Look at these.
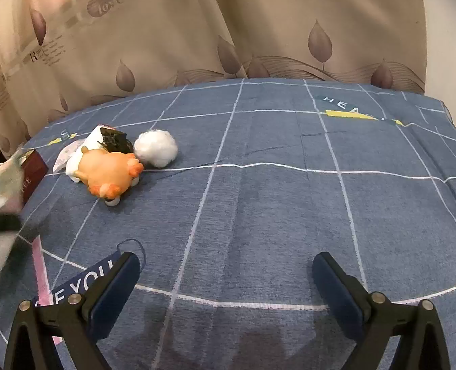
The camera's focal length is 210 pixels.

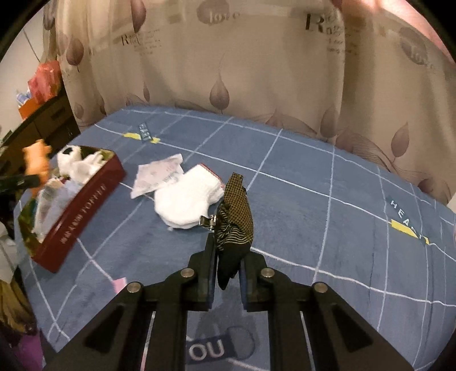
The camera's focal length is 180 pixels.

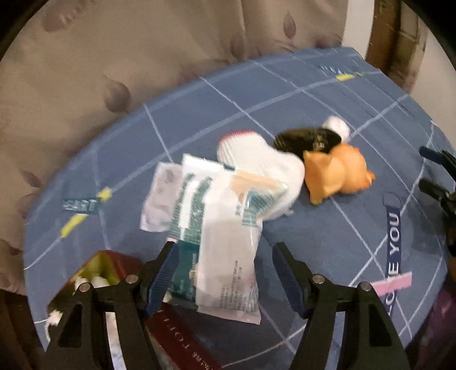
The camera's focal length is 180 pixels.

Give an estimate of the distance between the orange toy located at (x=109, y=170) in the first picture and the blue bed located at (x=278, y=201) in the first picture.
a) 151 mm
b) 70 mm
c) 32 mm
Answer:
a
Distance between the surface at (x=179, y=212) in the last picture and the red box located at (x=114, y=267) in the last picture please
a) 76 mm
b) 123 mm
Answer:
a
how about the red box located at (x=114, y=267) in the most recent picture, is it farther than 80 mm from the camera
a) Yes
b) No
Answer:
a
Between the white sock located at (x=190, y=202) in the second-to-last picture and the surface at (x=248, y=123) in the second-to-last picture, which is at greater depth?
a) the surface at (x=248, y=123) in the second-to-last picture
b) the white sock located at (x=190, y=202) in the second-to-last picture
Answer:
a
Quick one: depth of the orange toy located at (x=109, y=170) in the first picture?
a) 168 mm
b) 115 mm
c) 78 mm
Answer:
a
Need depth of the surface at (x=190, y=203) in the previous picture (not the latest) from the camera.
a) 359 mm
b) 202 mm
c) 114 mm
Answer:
b
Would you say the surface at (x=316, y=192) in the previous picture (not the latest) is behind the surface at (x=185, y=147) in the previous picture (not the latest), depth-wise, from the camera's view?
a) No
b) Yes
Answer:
a
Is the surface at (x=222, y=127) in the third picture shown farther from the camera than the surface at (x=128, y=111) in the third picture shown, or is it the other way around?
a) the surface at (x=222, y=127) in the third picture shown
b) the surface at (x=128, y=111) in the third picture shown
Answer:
b
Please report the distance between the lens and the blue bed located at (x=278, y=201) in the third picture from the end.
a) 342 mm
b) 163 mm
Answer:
b
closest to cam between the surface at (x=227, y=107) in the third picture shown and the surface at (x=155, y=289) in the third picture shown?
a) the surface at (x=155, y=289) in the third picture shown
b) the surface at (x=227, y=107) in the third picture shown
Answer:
a
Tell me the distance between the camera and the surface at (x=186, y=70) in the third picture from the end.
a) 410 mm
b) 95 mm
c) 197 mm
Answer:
a
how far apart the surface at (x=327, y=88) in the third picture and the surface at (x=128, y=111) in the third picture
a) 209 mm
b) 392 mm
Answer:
b
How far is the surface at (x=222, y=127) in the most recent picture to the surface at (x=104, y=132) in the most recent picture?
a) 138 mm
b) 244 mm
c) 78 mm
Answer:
b
